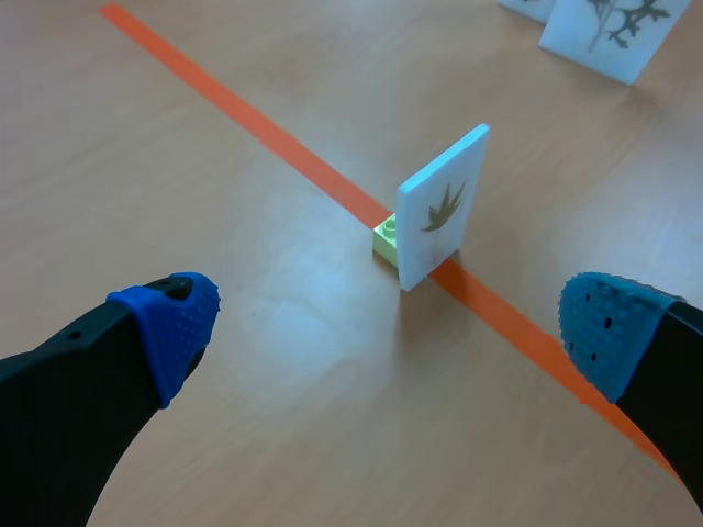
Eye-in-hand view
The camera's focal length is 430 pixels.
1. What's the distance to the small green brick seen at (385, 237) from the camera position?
25.4 centimeters
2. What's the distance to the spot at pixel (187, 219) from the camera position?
27.8 centimeters
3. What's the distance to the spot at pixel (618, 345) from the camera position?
8.8 centimeters
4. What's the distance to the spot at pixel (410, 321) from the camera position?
24.6 centimeters
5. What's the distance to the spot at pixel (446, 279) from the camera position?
26.0 centimeters
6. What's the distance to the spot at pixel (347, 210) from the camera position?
28.4 centimeters
